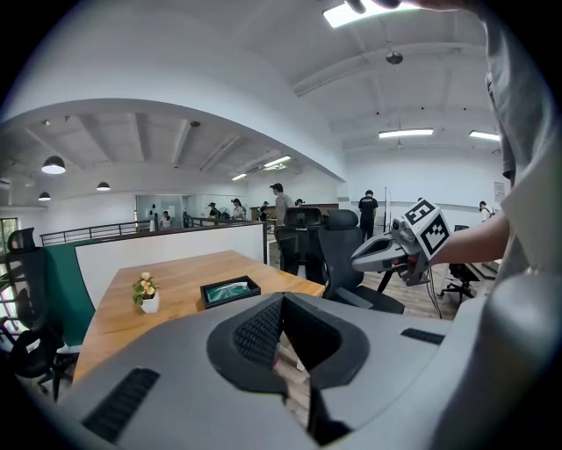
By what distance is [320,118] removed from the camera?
2.650m

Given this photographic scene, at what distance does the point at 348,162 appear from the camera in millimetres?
3924

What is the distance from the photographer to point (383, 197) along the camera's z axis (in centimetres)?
342.9

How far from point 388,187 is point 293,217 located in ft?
13.063

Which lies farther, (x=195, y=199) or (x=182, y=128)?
(x=195, y=199)

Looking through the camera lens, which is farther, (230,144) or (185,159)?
(185,159)

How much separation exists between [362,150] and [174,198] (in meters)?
7.462

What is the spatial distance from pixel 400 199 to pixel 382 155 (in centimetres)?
147.7

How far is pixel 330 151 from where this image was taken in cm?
312.8

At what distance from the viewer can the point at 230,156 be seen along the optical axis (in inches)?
187.35

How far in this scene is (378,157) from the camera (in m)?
3.319

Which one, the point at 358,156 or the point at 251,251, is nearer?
the point at 251,251

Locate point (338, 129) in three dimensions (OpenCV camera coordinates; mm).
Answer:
(1596, -2694, 3028)

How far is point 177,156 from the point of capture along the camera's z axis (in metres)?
3.888

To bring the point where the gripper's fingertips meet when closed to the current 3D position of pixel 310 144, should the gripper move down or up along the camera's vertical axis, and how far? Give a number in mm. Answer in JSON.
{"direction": "up", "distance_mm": 1741}

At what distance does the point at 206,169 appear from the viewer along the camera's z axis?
520.4 centimetres

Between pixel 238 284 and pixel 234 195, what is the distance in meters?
5.956

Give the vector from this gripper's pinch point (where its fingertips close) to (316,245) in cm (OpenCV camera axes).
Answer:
(30.2, 11.6, 101.7)

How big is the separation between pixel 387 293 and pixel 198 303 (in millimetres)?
2341

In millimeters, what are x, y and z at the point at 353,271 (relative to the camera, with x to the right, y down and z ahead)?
(634, 393, 1044)

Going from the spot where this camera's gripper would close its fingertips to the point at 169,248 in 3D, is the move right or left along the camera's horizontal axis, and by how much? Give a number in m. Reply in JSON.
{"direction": "left", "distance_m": 0.932}

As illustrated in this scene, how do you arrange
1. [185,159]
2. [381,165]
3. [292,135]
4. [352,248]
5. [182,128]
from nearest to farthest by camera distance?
[352,248] → [292,135] → [182,128] → [381,165] → [185,159]

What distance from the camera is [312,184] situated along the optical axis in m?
4.852

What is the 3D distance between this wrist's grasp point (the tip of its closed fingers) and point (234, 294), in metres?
0.427

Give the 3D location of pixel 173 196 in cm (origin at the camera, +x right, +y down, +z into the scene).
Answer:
(-463.3, -129.2, 471.0)

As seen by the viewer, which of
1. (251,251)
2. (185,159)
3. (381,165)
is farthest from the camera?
(185,159)

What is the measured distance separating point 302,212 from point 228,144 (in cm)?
415.2
